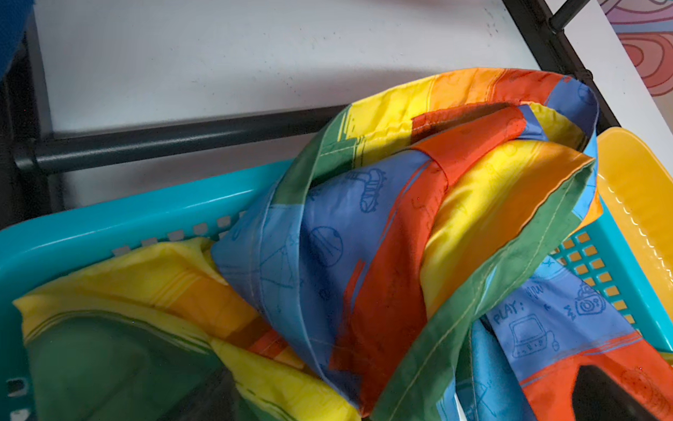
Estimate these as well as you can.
The depth of the point at (x=515, y=248) is 20 cm.
When the point at (x=359, y=105) and the point at (x=40, y=198) are compared by distance to the camera, the closer is the point at (x=359, y=105).
Between the point at (x=454, y=175) and the point at (x=77, y=383), the nearer to the camera turns out to be the point at (x=77, y=383).
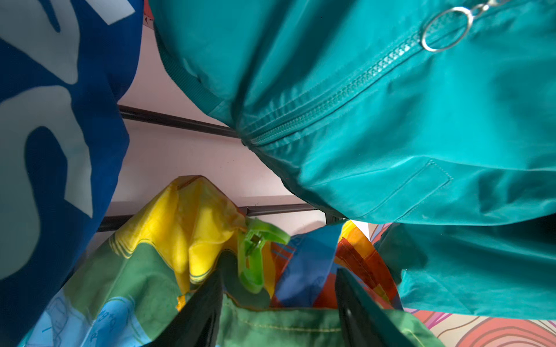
The depth of the point at (x=448, y=65) is 11 cm.
When the point at (x=408, y=121) and the point at (x=457, y=300) are compared by distance to the camera, the closer is the point at (x=408, y=121).
Between the point at (x=451, y=30) and the point at (x=177, y=143), the nearer to the camera turns out to be the point at (x=451, y=30).
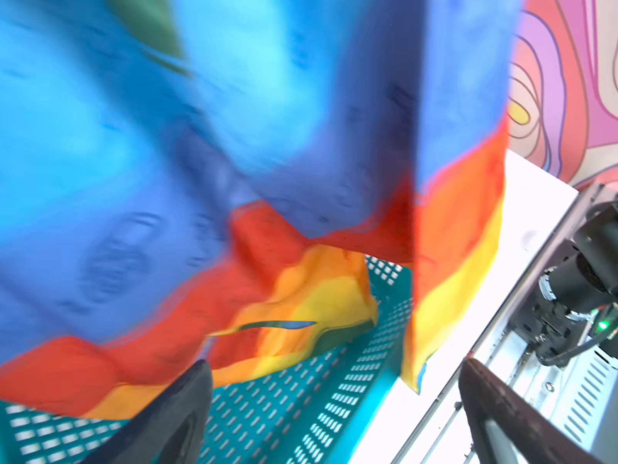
The depth of the point at (x=616, y=395) is 27 cm.
When the point at (x=565, y=115) and the point at (x=180, y=414) are compared by distance to the camera, the closer is the point at (x=180, y=414).
Between the point at (x=494, y=439) and the point at (x=350, y=301), the nearer to the camera turns out to be the point at (x=494, y=439).
